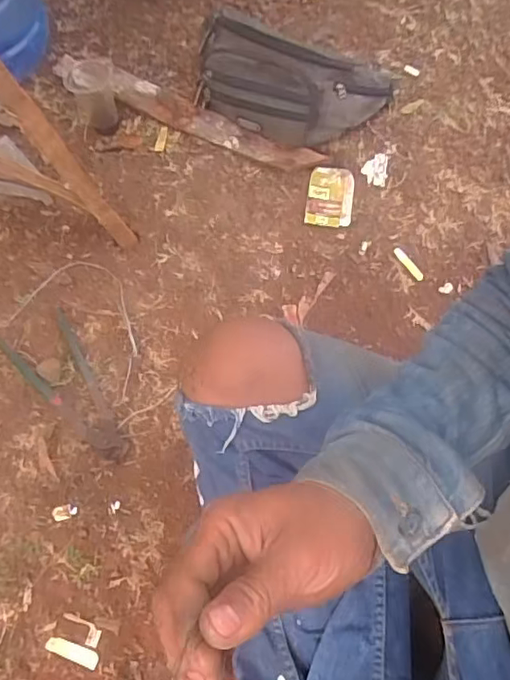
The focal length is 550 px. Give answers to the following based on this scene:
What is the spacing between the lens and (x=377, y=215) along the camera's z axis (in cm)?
83.8

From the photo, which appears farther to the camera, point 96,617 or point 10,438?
point 10,438

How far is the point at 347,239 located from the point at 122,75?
0.459 meters

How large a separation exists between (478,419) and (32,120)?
1.711 ft

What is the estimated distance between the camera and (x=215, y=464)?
1.595 feet

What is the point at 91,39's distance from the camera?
1.004 m

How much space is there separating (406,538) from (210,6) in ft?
3.481

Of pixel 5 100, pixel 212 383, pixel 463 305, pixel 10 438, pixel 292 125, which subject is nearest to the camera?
pixel 463 305

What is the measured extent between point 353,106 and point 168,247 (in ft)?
1.170

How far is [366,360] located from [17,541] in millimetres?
448

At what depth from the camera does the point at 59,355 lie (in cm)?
73.6

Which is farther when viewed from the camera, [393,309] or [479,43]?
[479,43]

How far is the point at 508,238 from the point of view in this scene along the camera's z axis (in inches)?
32.38

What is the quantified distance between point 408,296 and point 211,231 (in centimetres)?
30.0

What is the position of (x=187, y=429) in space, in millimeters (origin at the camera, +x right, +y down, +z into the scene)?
(-60, 81, 496)

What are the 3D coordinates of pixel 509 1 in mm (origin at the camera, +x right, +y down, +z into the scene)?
(471, -625, 1046)

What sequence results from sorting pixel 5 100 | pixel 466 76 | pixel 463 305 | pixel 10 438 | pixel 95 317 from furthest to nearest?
pixel 466 76 > pixel 95 317 > pixel 10 438 > pixel 5 100 > pixel 463 305

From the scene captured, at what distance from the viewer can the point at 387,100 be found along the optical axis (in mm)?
887

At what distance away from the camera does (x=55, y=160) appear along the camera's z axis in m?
0.646

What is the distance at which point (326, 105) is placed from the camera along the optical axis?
2.752ft

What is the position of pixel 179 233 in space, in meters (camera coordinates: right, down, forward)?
(-0.109, -0.154, 0.819)

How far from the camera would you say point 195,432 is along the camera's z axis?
491mm

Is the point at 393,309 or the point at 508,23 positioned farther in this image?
the point at 508,23
